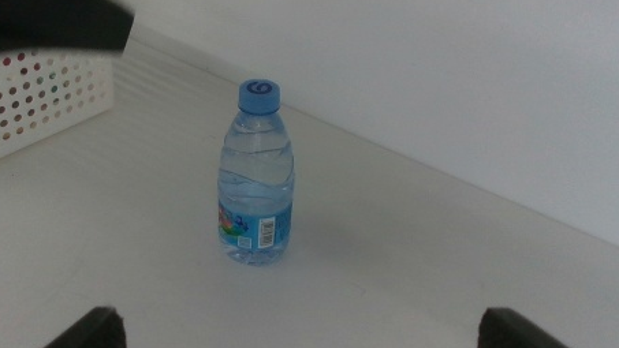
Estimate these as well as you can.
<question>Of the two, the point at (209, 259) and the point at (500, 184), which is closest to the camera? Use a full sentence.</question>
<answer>In the comparison between the point at (209, 259) and the point at (500, 184), the closer to the camera is the point at (209, 259).</answer>
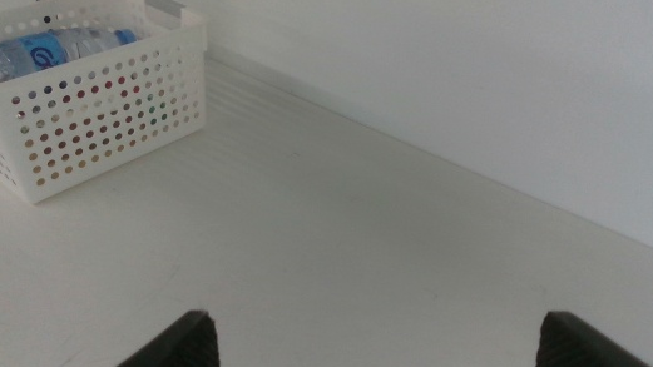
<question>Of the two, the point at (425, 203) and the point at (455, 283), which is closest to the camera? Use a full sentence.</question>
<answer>In the comparison between the point at (425, 203) and the point at (455, 283), the closer to the camera is the point at (455, 283).</answer>
